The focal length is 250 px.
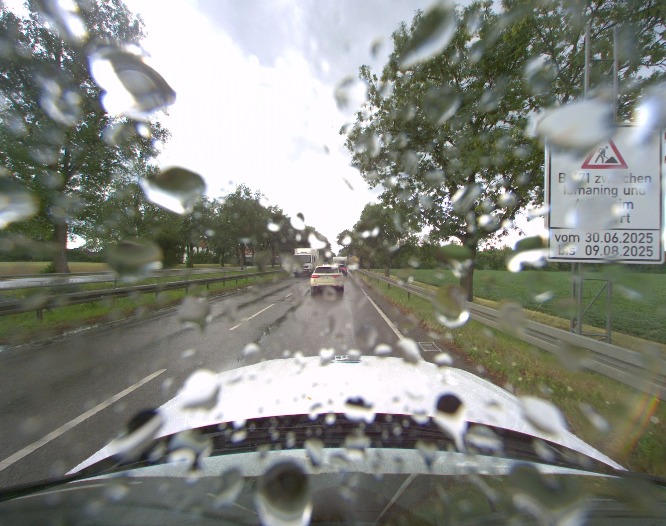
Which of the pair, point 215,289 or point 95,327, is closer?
point 95,327

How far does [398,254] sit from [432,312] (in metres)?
22.5

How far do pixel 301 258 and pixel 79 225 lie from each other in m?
22.1

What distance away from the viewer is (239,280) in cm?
2176

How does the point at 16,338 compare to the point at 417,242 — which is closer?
the point at 16,338

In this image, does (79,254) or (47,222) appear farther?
(79,254)

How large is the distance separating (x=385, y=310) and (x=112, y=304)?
9.11 m

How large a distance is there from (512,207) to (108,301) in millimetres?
15109

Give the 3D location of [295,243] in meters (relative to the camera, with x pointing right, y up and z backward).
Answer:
(-8.34, 3.64, -49.76)

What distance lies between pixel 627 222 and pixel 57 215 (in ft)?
112

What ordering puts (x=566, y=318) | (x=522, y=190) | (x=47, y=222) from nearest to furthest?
1. (x=522, y=190)
2. (x=566, y=318)
3. (x=47, y=222)

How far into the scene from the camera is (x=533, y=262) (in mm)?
4717

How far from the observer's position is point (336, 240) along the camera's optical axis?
6983 centimetres

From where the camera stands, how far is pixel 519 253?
16.0 feet

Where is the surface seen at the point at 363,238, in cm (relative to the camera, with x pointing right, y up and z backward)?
(309, 262, -2925)

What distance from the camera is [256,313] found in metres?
7.67

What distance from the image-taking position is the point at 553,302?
17.2m

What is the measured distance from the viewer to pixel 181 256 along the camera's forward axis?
126ft

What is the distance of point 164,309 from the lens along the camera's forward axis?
8.69m

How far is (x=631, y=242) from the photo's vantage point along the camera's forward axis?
447 cm

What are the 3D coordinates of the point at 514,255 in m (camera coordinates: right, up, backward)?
(3.48, 0.12, -4.91)

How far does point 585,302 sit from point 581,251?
19.4 m

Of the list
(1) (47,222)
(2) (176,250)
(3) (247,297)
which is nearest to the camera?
(3) (247,297)
